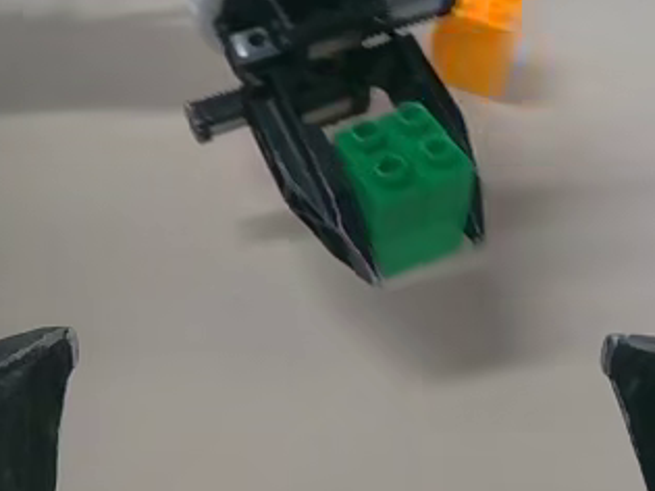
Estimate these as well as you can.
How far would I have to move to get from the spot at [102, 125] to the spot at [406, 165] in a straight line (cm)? 15.0 centimeters
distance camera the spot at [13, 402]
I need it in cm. 7.9 centimeters
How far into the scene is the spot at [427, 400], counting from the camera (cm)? 26.1 centimeters
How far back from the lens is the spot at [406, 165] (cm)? 24.7 centimeters
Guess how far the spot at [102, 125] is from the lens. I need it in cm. 33.8 centimeters
